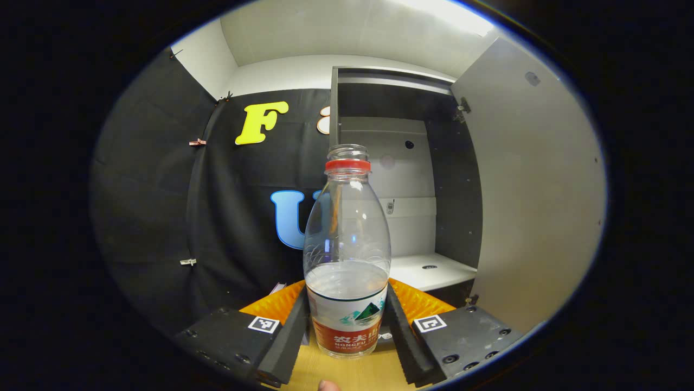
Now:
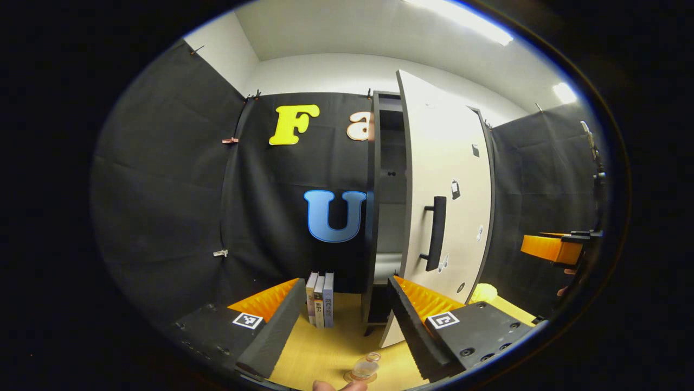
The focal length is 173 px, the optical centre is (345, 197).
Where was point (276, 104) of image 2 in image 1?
[246, 104]
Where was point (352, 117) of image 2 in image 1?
[323, 111]
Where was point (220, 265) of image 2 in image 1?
[189, 275]
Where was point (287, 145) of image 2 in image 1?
[253, 144]
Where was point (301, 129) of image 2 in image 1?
[268, 126]
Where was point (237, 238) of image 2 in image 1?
[205, 246]
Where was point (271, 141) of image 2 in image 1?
[237, 141]
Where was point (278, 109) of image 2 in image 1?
[247, 109]
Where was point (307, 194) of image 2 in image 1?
[274, 196]
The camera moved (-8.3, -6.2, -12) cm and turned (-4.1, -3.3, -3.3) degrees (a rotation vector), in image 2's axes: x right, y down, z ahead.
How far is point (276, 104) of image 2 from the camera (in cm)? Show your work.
Match in image 1: (246, 104)
Lens distortion: too large to triangulate
Depth by eye ≈ 88.3 cm
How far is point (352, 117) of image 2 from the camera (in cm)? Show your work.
Match in image 1: (323, 111)
Lens distortion: too large to triangulate
Depth by eye ≈ 91.1 cm
